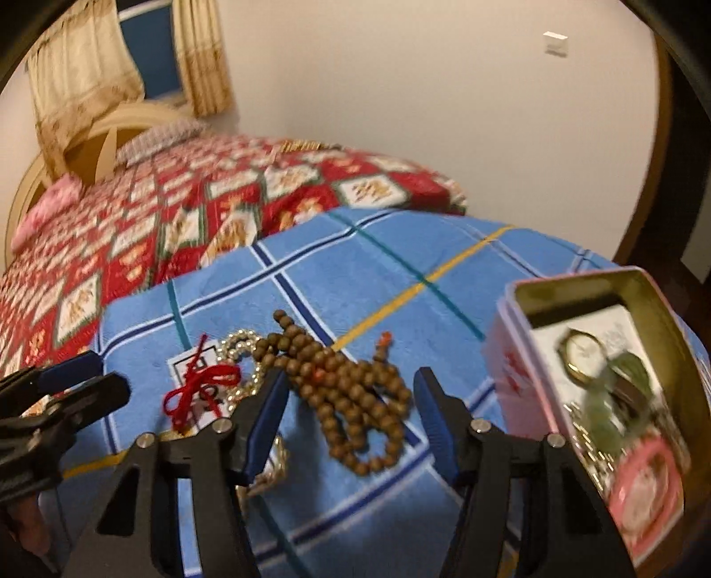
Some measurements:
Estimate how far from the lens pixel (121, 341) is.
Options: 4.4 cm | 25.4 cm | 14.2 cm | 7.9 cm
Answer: 14.2 cm
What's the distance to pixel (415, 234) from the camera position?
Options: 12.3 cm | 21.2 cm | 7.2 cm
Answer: 21.2 cm
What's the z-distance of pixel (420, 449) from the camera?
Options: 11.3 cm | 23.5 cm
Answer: 11.3 cm
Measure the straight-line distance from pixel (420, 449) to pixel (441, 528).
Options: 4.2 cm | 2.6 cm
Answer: 4.2 cm
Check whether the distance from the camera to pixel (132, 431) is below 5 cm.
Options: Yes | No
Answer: No
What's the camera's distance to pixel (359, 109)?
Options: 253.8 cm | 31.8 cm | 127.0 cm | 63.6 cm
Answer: 127.0 cm
